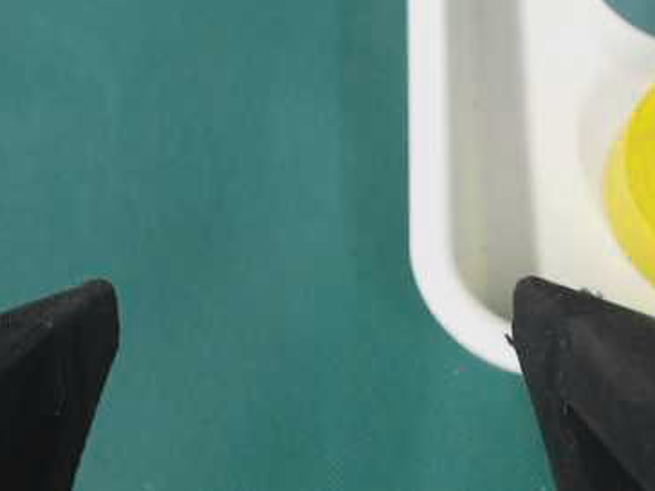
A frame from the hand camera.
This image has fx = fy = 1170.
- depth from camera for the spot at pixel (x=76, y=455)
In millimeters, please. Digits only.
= 141
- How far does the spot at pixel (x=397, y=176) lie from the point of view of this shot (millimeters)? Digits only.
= 322
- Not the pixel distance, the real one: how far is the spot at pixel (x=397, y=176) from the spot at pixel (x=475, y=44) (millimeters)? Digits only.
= 49
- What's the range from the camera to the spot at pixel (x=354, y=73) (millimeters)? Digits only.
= 335
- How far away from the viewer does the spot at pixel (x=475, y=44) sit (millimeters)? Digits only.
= 340
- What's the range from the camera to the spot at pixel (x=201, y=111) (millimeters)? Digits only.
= 326
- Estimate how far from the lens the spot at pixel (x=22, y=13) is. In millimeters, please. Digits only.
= 334
